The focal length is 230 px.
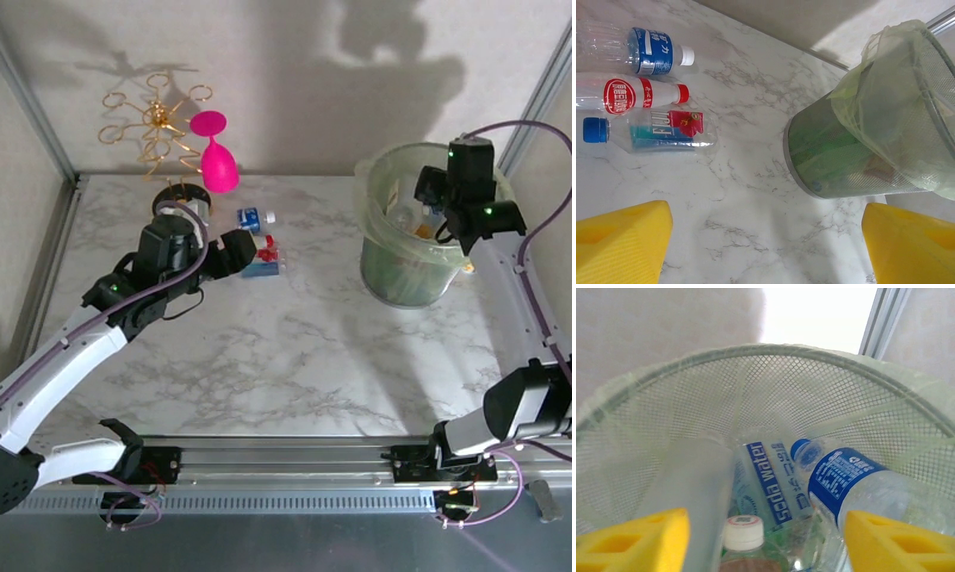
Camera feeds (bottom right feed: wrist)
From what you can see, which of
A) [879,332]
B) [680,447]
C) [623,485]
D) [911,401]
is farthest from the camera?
[879,332]

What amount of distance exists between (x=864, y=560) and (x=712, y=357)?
166 mm

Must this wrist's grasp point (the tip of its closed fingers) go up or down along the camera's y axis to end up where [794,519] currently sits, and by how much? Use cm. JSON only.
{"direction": "down", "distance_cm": 3.6}

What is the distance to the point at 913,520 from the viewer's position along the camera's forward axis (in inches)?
4.92

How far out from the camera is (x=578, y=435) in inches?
5.91

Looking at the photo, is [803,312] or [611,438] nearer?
[611,438]

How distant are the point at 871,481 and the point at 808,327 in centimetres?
37.7

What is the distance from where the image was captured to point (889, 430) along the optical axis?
6.43 inches

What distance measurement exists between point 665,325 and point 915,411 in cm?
36.5

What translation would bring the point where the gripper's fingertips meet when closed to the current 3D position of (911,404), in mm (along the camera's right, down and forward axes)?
(92, -53, 53)

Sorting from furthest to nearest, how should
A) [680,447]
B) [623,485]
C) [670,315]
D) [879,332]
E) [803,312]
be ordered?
[879,332], [803,312], [670,315], [680,447], [623,485]

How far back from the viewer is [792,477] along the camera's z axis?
0.211 meters

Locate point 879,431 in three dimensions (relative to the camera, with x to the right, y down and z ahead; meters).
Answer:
(0.084, 0.000, 0.170)

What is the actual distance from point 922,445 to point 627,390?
0.659ft

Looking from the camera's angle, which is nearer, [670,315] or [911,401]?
[911,401]

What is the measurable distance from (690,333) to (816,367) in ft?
0.936

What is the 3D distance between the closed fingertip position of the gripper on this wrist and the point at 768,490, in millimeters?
109

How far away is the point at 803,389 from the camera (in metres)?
0.200

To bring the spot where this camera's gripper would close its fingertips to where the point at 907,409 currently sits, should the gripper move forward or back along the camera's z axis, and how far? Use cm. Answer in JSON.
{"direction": "forward", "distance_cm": 5.5}

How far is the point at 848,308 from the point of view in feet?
1.391

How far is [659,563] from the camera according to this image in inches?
2.78

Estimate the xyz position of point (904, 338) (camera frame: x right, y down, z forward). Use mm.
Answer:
(262, -176, 435)

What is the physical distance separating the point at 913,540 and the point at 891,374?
114 millimetres

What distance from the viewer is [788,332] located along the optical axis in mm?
435

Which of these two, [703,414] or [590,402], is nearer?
[590,402]

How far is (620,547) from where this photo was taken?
7.2 centimetres

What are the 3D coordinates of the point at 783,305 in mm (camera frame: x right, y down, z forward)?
(29, -211, 386)
